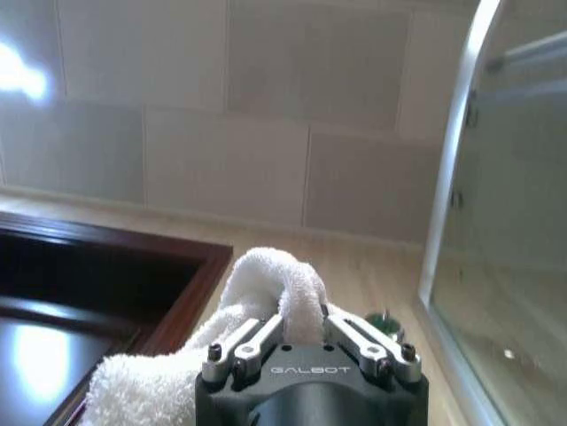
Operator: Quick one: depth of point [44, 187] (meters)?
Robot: roughly 1.097 meters
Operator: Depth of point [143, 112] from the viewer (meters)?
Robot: roughly 0.993 meters
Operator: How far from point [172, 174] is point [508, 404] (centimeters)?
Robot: roughly 100.9 centimeters
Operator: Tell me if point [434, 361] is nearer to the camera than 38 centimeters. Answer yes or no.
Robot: no
